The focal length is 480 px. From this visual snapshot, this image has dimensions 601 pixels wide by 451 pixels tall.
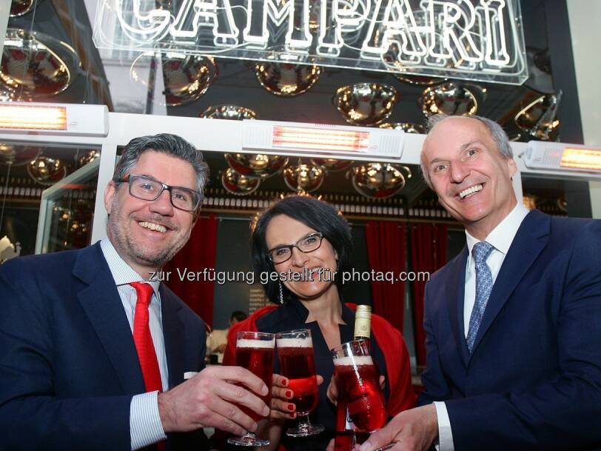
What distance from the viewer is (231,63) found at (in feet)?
11.8

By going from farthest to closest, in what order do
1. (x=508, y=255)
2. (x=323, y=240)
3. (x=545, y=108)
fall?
(x=545, y=108) → (x=323, y=240) → (x=508, y=255)

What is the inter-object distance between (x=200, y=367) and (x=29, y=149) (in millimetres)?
1768

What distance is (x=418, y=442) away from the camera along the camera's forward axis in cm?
122

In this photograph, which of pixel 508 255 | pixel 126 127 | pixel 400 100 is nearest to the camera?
pixel 508 255

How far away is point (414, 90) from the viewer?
411cm

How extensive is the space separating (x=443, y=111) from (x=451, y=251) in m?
5.31

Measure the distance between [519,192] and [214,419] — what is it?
8.03 ft

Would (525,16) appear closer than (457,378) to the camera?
No

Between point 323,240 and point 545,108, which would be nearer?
point 323,240

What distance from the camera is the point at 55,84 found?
2.92 m

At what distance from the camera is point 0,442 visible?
3.85ft

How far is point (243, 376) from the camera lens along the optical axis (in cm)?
114

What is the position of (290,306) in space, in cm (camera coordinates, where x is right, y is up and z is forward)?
(-5, -37, 222)

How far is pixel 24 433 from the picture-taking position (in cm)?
116

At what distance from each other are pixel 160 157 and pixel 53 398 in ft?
2.78

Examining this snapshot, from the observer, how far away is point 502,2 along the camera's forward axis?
3293mm

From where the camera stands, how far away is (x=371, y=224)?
823 centimetres

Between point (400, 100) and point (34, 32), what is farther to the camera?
point (400, 100)

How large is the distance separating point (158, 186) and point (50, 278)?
460mm

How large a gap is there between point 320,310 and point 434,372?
57 centimetres

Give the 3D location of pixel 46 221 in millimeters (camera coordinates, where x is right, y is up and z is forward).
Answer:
(-1439, 26, 2686)

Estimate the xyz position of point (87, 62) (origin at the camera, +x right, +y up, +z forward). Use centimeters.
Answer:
(-140, 107, 311)
